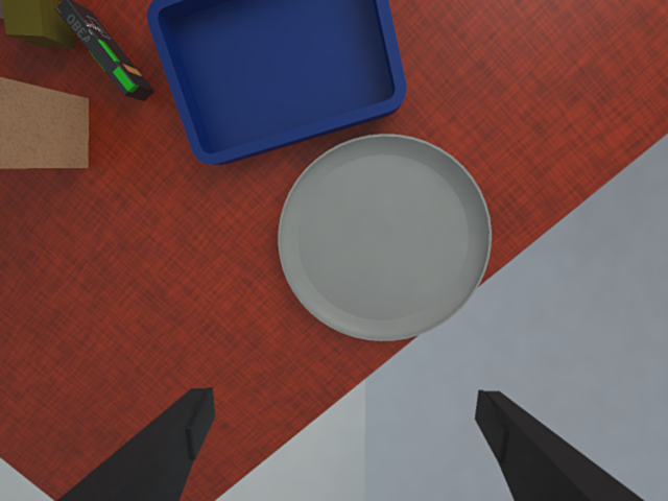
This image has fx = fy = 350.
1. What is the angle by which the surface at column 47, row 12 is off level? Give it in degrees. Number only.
90
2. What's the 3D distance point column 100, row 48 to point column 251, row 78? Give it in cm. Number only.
8.5
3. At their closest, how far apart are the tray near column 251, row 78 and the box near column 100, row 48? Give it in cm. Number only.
1.9
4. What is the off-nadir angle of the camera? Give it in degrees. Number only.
15
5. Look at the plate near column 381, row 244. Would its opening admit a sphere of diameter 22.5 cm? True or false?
False
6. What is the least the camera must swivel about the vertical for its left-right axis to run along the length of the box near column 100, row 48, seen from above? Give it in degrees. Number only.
53
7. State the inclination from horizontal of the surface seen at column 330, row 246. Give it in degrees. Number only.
0
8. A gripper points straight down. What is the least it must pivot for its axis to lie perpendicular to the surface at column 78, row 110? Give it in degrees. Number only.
90
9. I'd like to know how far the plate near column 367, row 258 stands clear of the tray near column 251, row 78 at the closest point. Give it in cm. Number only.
0.8
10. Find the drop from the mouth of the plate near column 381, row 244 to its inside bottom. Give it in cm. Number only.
0.8
